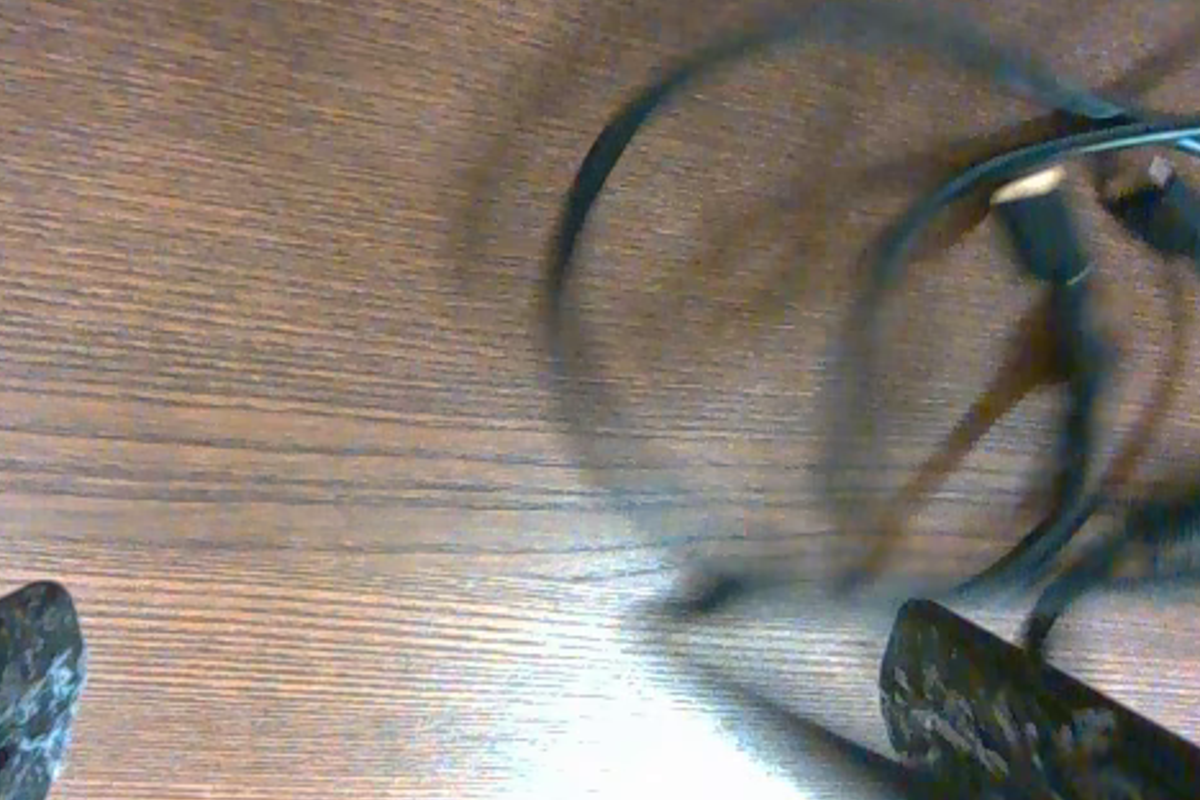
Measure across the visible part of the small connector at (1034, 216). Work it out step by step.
Actual size: about 2.8 cm
Endpoints: (1023, 179), (1055, 284)
Size in pixels = sqrt((1055 - 1023)^2 + (284 - 179)^2) = 110 px
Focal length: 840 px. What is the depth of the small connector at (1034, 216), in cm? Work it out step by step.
Distance = focal length * actual size / size in pixels = 840 * 2.8 / 110 = 21.4 cm
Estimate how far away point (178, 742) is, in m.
0.172
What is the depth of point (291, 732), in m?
0.177
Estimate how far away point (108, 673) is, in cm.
16.6
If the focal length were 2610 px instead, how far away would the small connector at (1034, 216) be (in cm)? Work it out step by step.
Distance = focal length * actual size / size in pixels = 2610 * 2.8 / 110 = 66.4 cm
